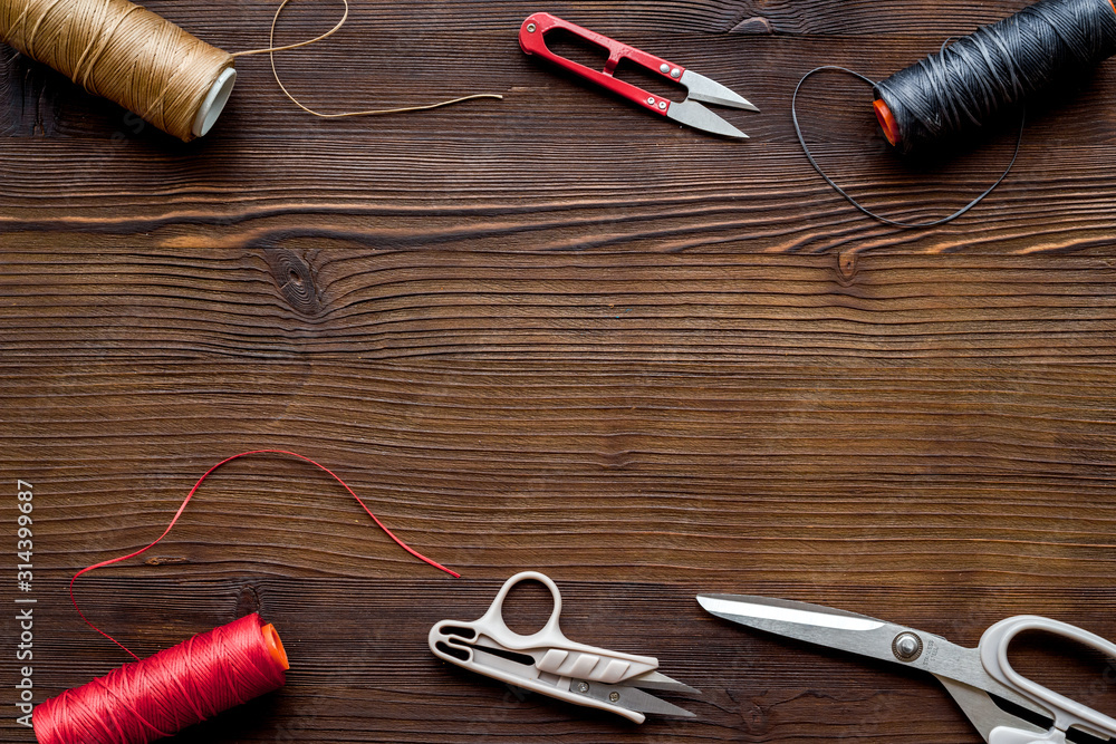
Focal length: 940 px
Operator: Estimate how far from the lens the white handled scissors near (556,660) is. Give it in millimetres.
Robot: 400
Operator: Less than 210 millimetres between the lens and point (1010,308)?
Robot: no
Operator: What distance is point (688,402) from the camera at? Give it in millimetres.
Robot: 424
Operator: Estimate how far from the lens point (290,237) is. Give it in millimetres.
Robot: 427
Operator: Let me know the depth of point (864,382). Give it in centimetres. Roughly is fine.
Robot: 43
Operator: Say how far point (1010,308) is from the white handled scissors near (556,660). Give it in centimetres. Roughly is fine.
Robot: 26
